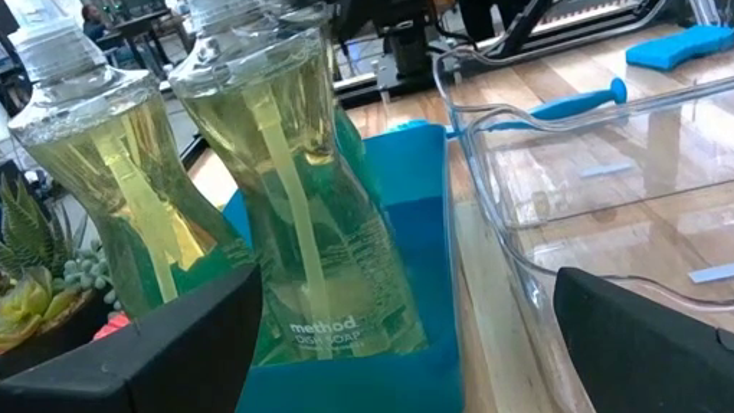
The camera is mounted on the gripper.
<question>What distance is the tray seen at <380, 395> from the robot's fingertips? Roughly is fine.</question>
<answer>about 6 in</answer>
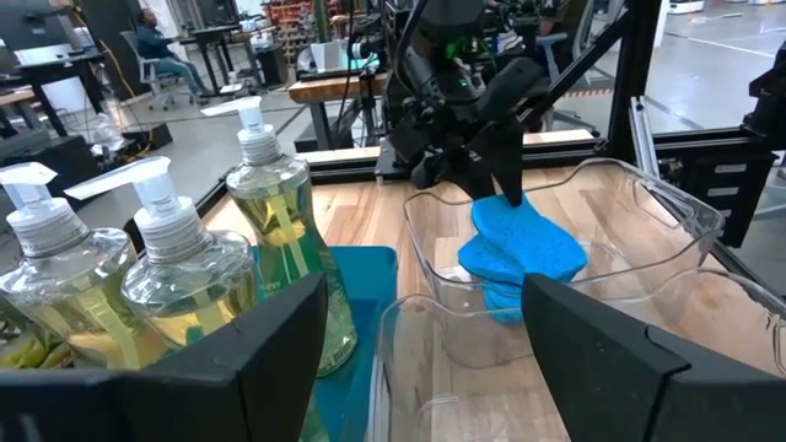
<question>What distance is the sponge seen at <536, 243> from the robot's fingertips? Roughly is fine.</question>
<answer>about 12 in</answer>
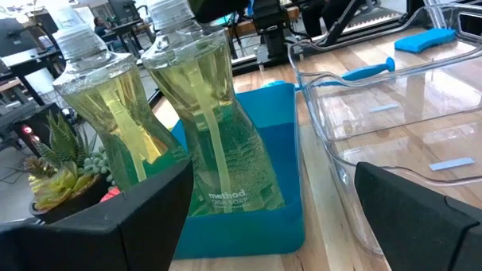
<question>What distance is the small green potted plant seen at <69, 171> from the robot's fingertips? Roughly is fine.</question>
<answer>about 14 in</answer>
